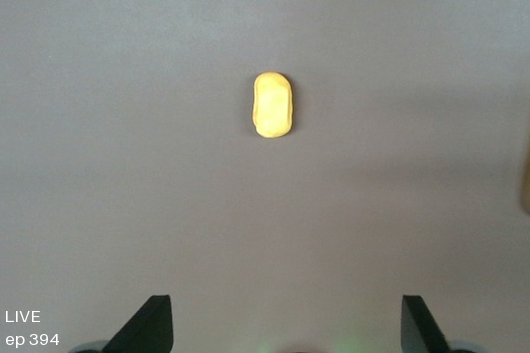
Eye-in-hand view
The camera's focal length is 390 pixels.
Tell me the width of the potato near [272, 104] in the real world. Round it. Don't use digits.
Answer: Six centimetres
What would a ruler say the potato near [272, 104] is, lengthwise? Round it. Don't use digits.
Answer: Nine centimetres
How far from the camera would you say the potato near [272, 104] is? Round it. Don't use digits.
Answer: Fifty-four centimetres
